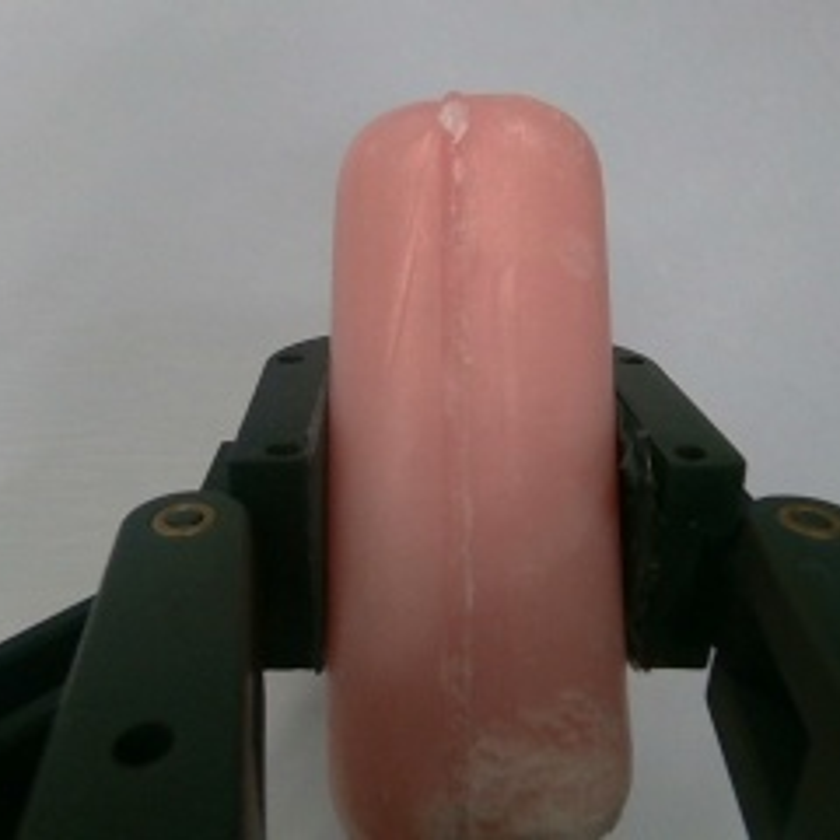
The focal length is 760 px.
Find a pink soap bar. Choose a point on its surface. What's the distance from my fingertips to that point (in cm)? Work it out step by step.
Where the fingertips would meet: at (439, 387), depth: about 10.8 cm
Pink soap bar: at (474, 579), depth: about 7.5 cm
Forward = object depth - fingertip depth = 7.5 - 10.8 = -3.3 cm
Right of the fingertips: about 0.2 cm
Down from the fingertips: about 2.0 cm
Distance = sqrt(forward^2 + right^2 + down^2) = sqrt((-3.3)^2 + 0.2^2 + 2.0^2) = 3.9 cm
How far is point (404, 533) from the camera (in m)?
0.078
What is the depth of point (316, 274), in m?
0.157
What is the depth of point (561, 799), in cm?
7.2
